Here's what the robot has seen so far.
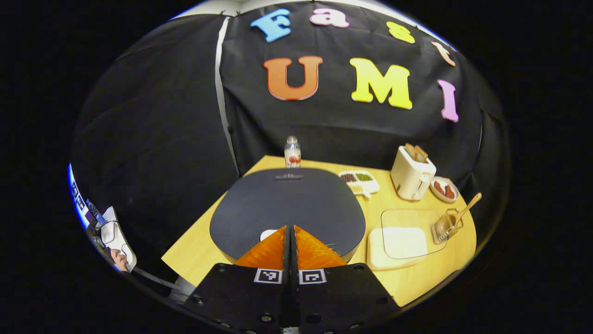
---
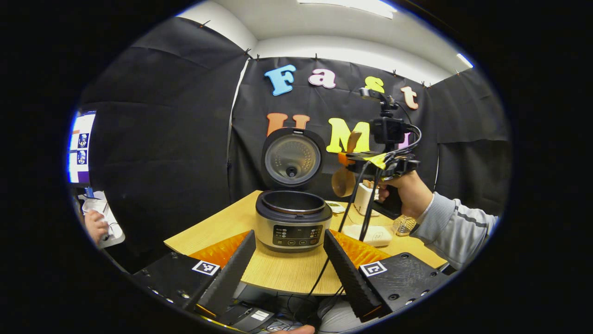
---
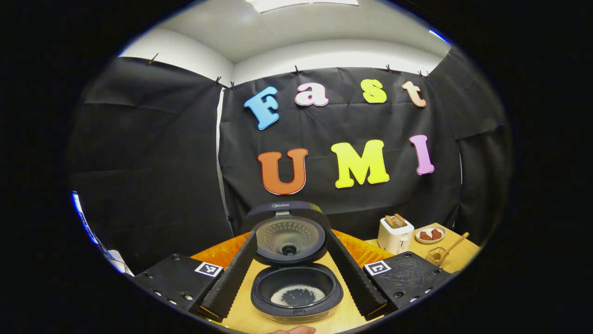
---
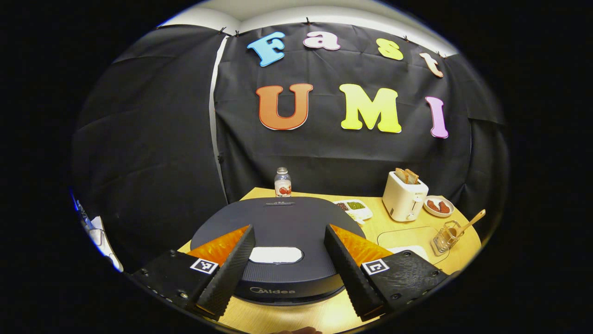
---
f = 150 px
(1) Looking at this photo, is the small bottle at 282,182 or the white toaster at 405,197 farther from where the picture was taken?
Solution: The small bottle
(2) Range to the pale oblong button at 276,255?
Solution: 12.7cm
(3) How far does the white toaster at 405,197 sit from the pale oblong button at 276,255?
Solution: 47.1cm
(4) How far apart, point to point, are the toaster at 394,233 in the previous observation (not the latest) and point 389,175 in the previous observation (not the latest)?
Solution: 43.5cm
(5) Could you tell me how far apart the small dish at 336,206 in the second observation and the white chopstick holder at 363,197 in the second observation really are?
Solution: 17.1cm
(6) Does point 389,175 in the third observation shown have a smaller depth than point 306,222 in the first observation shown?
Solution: No
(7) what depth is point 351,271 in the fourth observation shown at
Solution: 7.0cm
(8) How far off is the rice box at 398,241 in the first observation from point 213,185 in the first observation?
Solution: 100.4cm
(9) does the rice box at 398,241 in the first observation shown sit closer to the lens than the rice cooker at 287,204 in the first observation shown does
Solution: No
